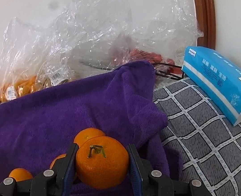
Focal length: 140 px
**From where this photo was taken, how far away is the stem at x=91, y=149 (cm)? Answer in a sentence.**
The camera is 8.9 cm from the stem at x=91, y=149.

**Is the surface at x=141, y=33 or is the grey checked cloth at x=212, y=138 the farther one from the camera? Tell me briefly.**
the surface at x=141, y=33

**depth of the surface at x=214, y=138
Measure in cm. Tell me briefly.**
Approximately 13.9 cm.

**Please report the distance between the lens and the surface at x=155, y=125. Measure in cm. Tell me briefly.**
Close to 12.9 cm.

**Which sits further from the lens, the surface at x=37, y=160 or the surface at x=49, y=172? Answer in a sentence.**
The surface at x=37, y=160 is farther.

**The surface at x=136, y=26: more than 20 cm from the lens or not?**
Yes

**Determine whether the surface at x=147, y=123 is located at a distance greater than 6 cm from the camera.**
Yes

